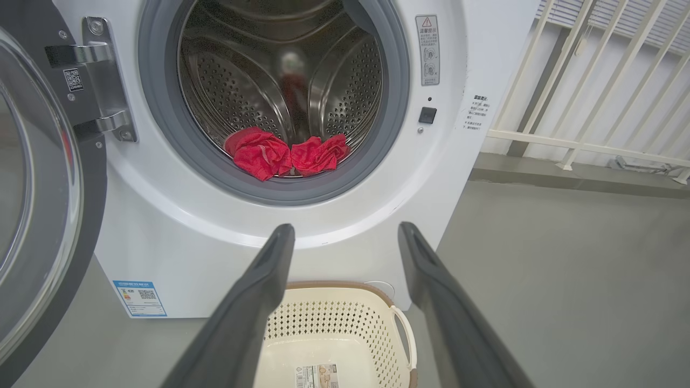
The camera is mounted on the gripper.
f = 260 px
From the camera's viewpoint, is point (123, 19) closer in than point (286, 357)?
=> yes
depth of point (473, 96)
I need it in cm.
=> about 34.4 centimetres
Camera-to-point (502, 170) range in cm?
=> about 136.4 centimetres
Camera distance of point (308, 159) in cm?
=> about 45.8 centimetres
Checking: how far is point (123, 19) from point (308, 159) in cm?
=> about 28.6 centimetres
